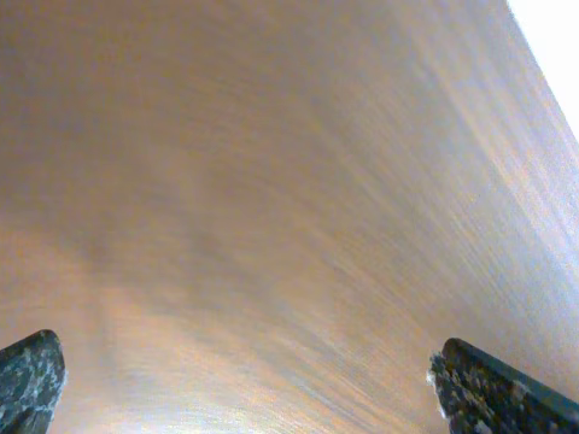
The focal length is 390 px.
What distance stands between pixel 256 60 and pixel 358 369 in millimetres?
222

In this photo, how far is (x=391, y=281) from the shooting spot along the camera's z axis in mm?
305

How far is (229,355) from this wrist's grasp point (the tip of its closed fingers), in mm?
142

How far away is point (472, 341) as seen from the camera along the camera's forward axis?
0.36m

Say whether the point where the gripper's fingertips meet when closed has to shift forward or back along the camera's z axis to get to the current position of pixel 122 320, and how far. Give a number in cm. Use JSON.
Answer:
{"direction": "forward", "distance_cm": 9.7}

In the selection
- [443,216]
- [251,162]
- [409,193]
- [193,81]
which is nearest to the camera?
[193,81]

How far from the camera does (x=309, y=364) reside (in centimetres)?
25.9

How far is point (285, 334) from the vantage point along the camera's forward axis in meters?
0.25

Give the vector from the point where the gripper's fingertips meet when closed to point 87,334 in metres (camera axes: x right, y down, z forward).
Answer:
(-0.089, 0.023, 0.087)

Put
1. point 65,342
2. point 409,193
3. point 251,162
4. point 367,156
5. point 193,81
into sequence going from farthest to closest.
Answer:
point 409,193 > point 367,156 > point 251,162 > point 193,81 > point 65,342

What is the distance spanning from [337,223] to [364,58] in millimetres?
124

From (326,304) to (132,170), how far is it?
0.15 metres

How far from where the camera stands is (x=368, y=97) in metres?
0.29

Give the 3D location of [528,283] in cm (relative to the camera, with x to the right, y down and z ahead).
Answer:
(24.6, 6.9, 42.2)

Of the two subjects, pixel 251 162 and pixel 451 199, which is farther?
pixel 451 199

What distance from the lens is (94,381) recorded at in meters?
0.18

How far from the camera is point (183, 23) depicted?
213 mm

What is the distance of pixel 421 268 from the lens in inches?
12.82

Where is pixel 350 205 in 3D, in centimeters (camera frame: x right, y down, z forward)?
(4.2, -0.8, 28.2)

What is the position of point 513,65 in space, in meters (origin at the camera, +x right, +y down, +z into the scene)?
(0.223, -0.152, 0.408)

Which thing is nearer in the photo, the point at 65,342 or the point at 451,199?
the point at 65,342

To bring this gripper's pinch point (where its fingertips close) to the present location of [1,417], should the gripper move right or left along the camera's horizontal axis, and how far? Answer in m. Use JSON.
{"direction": "left", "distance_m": 0.045}

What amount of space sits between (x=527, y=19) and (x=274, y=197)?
0.36 m

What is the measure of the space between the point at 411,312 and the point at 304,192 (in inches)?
5.50

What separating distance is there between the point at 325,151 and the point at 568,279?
1.236 feet

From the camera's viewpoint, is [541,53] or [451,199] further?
[541,53]

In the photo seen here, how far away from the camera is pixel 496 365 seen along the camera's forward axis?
8.2cm
